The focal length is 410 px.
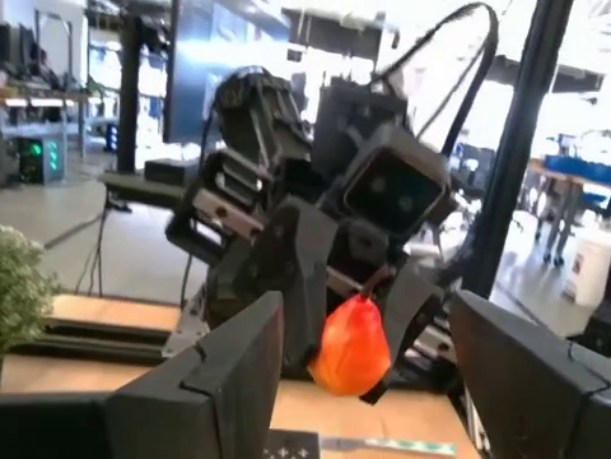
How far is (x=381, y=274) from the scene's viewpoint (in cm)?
21.8

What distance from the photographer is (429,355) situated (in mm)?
223

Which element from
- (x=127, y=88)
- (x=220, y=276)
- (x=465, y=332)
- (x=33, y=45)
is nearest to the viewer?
(x=465, y=332)

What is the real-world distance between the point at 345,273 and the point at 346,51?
4836mm

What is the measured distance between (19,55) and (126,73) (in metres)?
4.892

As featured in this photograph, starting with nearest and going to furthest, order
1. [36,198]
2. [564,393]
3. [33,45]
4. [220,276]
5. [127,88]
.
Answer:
1. [564,393]
2. [220,276]
3. [127,88]
4. [36,198]
5. [33,45]

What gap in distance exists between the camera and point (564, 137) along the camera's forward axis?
185.02 inches

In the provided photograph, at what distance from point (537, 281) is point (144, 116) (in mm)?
3977

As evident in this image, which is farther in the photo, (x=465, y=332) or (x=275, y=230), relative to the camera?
(x=275, y=230)

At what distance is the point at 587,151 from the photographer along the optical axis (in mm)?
4599

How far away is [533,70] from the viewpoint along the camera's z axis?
0.510 m

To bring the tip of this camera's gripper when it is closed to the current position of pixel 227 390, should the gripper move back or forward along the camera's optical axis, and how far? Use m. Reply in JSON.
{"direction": "back", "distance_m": 0.044}

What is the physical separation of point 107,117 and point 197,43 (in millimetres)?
5060

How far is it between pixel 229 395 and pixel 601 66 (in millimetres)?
5812

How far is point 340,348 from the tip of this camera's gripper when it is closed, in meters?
0.033

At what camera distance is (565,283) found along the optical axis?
3.844 m

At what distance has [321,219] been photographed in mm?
195

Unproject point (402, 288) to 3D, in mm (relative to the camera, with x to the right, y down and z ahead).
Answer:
(48, 29, 199)

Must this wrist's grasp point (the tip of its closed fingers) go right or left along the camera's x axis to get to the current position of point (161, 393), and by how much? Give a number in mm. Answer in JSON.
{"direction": "left", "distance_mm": 36}

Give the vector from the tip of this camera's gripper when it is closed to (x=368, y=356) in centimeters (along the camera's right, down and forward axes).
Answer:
(0.5, 2.1, 2.5)

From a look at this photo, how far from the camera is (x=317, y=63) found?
4.656 metres

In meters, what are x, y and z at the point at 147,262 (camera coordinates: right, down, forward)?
(-1.167, 0.241, 3.100)

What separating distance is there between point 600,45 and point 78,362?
565.8 cm

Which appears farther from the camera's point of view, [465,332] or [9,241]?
[9,241]

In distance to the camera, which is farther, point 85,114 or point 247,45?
point 85,114

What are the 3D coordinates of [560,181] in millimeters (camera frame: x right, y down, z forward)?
(2994, -561, 4659)

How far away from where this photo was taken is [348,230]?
0.715 feet
